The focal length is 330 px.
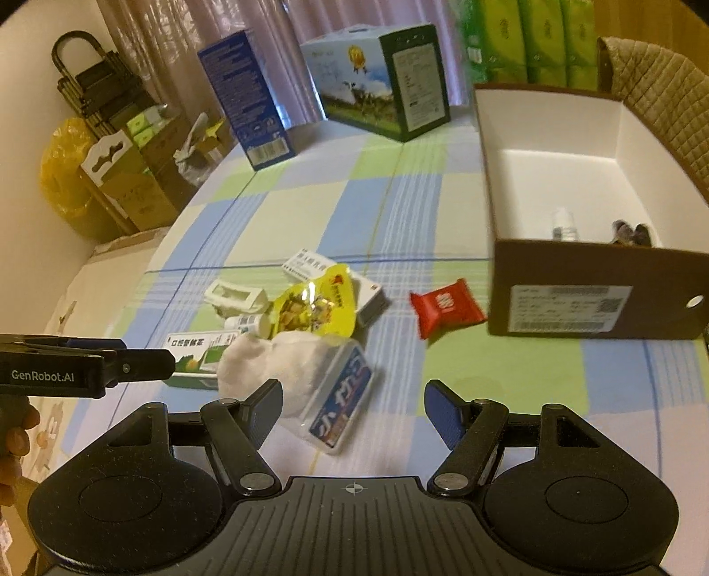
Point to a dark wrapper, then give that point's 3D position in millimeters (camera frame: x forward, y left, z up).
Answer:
(631, 233), at (250, -291, 77)

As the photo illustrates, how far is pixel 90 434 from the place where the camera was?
1.068 feet

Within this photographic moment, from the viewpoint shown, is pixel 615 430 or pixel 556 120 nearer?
pixel 615 430

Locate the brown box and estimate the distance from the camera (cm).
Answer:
(594, 288), 19.8 cm

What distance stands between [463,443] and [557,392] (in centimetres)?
21.8

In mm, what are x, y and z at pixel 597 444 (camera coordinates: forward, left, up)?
(60, -60, -34)

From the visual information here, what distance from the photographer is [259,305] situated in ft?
1.186

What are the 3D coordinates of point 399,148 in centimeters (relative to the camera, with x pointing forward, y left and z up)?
(52.0, -7.8, 27.1)

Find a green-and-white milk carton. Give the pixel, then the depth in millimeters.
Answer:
[377,79], 451 millimeters

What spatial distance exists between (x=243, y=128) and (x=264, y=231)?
0.238 metres

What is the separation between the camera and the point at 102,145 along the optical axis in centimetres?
106.4

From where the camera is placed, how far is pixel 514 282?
21.9cm

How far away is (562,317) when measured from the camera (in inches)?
9.22

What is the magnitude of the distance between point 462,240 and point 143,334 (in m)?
0.449

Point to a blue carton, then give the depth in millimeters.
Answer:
[246,113], 506 millimeters

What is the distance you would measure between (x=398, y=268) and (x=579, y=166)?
0.342 metres

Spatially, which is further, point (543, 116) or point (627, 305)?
point (543, 116)

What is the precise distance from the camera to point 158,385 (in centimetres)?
34.8

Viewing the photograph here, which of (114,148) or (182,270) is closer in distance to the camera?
(182,270)

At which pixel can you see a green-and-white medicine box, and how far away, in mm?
[192, 354], 321 mm

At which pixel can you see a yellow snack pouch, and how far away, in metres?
(312, 307), 0.319 metres

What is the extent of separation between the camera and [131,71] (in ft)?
4.092

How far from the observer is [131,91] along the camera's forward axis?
51.45 inches
